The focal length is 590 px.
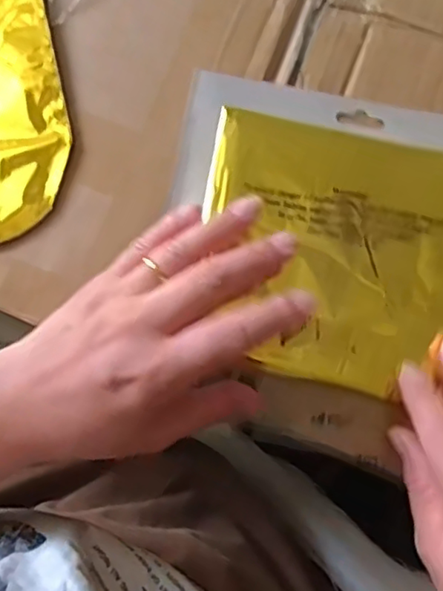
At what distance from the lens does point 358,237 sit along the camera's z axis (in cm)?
31.7

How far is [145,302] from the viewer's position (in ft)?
0.866

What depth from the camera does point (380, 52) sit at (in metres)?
0.345

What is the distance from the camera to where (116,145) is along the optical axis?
32.7cm

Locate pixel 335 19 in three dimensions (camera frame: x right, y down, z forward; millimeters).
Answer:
(69, -166, 348)

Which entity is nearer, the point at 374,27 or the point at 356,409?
the point at 356,409

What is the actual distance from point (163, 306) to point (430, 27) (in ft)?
0.790

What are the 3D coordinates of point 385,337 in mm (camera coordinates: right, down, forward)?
(85, 21, 311)

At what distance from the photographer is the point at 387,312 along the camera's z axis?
312 millimetres

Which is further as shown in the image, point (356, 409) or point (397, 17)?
point (397, 17)

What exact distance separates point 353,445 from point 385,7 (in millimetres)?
256

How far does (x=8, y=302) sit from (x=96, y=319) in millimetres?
72

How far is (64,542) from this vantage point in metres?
0.281

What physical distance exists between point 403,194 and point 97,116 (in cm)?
17.5

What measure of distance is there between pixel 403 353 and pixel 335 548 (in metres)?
0.258

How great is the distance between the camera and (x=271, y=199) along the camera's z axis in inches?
12.59

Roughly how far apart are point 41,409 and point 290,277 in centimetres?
13.9

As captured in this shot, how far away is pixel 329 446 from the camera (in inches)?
12.43

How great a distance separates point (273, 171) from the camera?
0.324 meters

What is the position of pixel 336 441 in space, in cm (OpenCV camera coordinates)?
(5.9, 7.5, 31.5)
